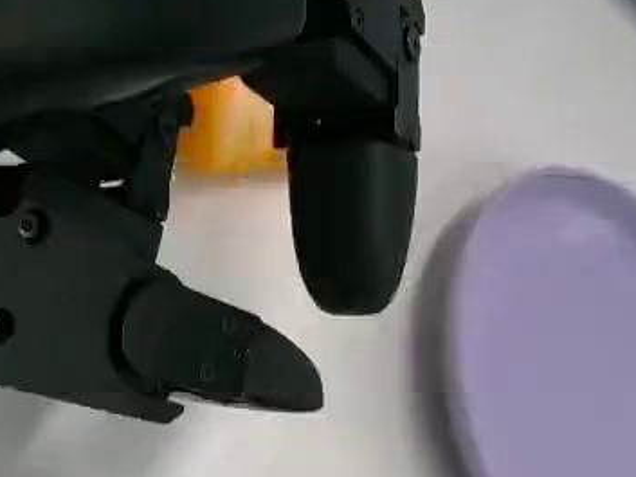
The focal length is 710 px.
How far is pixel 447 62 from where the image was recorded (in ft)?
1.07

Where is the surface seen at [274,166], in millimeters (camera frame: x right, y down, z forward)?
(-15, -25, 246)

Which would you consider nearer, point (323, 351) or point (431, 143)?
point (323, 351)

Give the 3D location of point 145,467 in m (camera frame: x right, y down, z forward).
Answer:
(-0.047, 0.062, 0.192)

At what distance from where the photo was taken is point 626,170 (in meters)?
0.37

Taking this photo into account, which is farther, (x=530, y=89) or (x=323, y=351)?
(x=530, y=89)

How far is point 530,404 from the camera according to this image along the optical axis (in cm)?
26.8

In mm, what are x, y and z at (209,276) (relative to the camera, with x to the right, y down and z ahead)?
(-34, 12, 223)

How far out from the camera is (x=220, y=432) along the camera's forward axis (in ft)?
0.68

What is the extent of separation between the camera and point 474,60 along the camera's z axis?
0.34m

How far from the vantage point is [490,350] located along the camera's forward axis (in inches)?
10.48

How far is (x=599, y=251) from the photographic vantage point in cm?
31.6

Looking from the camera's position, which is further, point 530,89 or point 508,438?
point 530,89

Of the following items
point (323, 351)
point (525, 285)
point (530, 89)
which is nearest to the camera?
point (323, 351)

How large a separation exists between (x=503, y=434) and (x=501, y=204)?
0.282ft

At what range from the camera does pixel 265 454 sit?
21.1 centimetres

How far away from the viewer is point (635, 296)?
1.050ft

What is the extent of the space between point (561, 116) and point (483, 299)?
134 millimetres

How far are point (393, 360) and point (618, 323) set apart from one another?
0.12m

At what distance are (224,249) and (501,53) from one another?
0.20 m

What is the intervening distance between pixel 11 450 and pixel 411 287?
14.5 cm

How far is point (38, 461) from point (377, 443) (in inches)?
4.12

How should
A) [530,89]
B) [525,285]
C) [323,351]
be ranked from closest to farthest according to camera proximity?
[323,351] → [525,285] → [530,89]
